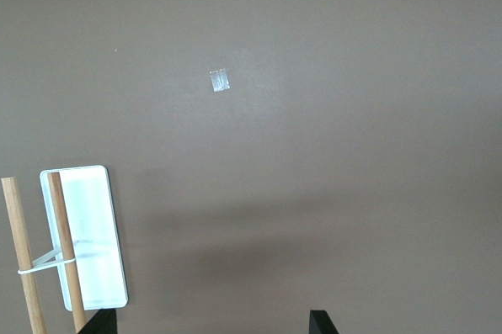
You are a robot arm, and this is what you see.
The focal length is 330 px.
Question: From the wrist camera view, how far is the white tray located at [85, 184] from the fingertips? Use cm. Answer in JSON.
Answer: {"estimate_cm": 42.4}

